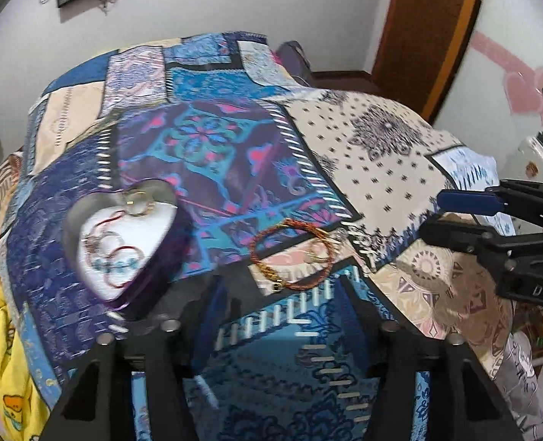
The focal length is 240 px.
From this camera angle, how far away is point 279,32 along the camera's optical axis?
3.978ft

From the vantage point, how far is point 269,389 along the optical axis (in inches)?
4.33

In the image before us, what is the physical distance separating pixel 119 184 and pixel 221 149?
11.0 centimetres

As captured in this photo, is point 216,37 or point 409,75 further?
point 409,75

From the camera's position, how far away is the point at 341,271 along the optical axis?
0.561 feet

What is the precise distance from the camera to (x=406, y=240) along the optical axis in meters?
0.18

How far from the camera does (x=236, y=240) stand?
0.18 metres

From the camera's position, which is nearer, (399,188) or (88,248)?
(88,248)

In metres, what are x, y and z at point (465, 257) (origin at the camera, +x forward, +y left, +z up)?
(0.156, -0.176, -0.033)

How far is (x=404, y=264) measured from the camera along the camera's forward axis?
17.1 cm

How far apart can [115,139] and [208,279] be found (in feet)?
0.63

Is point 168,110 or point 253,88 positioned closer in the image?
point 168,110

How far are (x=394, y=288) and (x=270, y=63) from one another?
2.326 feet

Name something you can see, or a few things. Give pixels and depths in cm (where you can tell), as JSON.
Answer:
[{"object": "braided orange bracelet", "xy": [290, 251]}, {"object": "heart-shaped box", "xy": [121, 231], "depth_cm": 14.6}]

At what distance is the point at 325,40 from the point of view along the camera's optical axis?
1.39 meters

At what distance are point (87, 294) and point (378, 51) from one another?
7.725 ft

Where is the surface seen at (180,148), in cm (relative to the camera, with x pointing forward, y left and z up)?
(21.2, 9.0, 7.1)

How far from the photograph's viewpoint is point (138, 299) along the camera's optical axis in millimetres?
121
